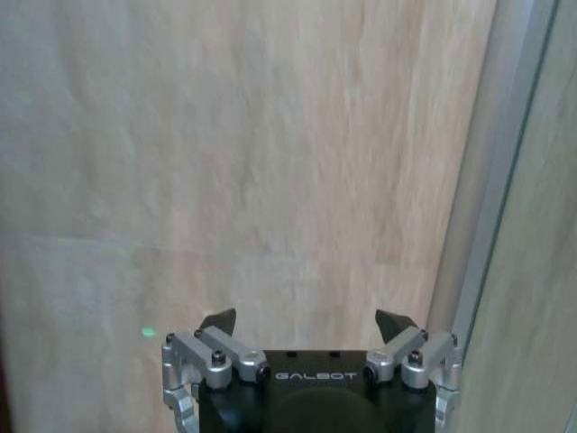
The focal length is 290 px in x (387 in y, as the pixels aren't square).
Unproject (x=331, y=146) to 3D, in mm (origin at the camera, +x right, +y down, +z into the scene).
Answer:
(48, -68, 354)

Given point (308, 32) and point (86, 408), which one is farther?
point (86, 408)

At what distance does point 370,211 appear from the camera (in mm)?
382

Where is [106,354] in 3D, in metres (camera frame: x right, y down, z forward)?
(-0.245, 0.132, 0.385)

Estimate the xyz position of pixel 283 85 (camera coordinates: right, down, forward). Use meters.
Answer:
(-0.009, -0.116, 0.330)

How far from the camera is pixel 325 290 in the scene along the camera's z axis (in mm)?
397

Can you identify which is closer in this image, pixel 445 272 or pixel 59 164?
pixel 59 164

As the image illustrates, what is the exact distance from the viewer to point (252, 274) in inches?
14.93

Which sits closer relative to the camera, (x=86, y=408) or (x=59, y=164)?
(x=59, y=164)

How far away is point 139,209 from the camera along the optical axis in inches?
13.54

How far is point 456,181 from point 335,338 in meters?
0.23

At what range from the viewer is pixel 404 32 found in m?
0.33

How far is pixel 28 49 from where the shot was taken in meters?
0.29

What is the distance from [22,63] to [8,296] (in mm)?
205

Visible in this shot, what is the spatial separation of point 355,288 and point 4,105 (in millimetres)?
424

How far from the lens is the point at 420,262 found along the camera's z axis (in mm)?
407

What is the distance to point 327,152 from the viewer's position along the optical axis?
0.35 m

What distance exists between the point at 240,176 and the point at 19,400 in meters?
0.37

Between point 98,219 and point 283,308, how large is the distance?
0.24 meters

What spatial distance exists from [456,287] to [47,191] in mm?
513

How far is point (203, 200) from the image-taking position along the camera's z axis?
350mm
